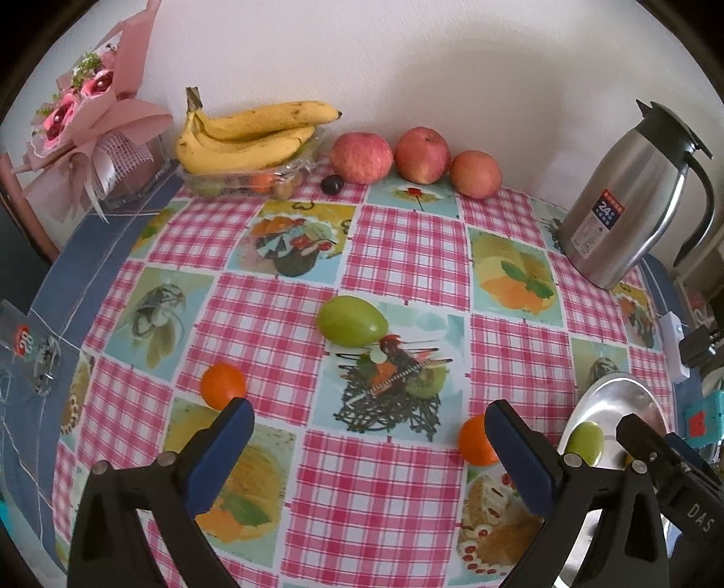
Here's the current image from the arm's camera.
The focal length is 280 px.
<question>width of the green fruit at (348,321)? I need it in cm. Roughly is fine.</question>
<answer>5 centimetres</answer>
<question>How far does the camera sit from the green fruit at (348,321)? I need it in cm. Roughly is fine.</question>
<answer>20 centimetres</answer>
